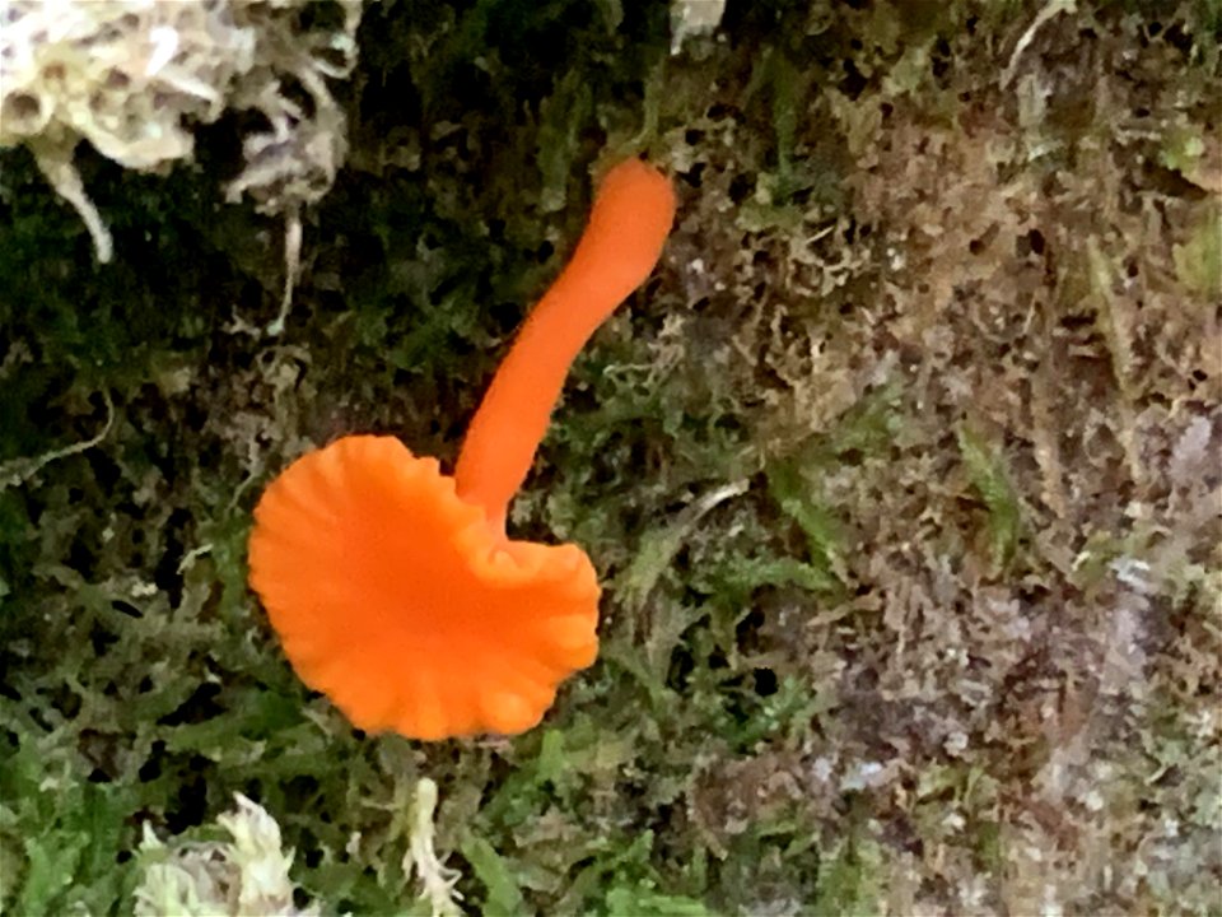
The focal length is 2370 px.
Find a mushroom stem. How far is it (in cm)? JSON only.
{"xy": [564, 333], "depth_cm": 11.3}
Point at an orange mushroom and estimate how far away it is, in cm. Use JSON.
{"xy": [438, 541], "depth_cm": 11.0}
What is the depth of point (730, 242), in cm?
11.6
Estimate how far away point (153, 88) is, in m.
0.100
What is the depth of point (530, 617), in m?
0.111
